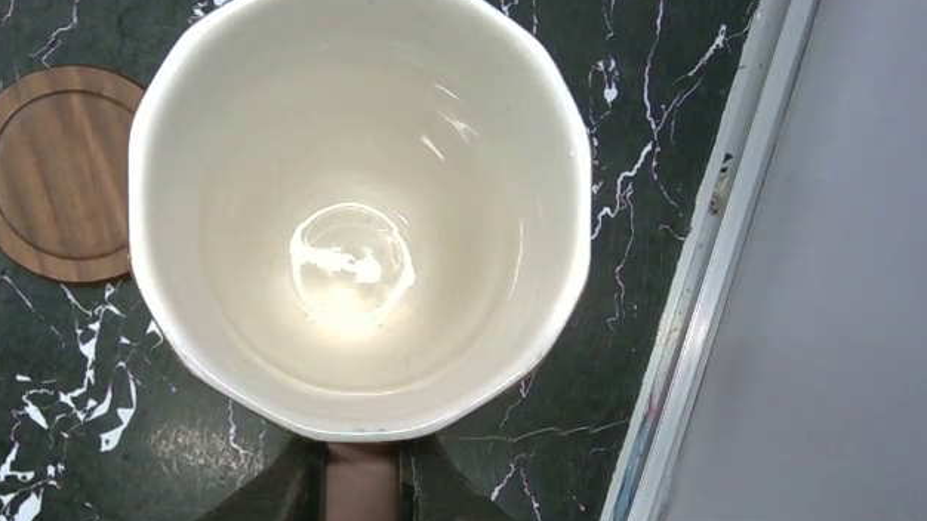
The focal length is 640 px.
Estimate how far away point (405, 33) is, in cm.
11.5
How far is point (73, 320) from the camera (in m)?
0.27
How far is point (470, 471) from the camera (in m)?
0.29
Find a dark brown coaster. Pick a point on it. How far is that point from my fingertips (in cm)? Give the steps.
Where the fingertips would meet: pixel (367, 430), depth ≈ 14.9 cm
Dark brown coaster: pixel (48, 148), depth ≈ 26.2 cm
Forward = object depth - fingertip depth = 26.2 - 14.9 = 11.3 cm
Right of the fingertips ≈ -13.7 cm
Down from the fingertips ≈ -10.2 cm
Distance = sqrt(forward^2 + right^2 + down^2) = sqrt(11.3^2 + (-13.7)^2 + (-10.2)^2) = 20.5 cm
